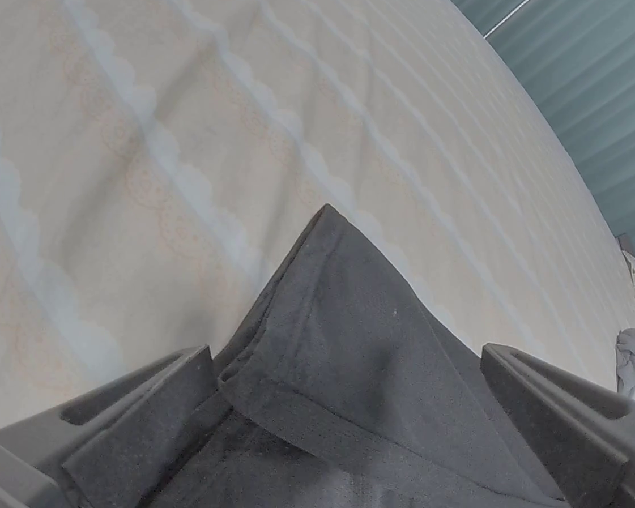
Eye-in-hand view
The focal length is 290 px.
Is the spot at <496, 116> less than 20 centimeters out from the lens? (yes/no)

No.

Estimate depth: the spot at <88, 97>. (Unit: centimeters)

Roughly 11.7 centimeters from the viewpoint.

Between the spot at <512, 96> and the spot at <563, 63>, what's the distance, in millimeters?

About 764 millimeters, straight-line.

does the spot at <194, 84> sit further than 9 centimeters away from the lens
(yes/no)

Yes.

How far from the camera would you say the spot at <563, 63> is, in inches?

Depth: 34.0 inches.

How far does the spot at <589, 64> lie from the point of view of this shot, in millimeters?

793 millimeters, roughly.

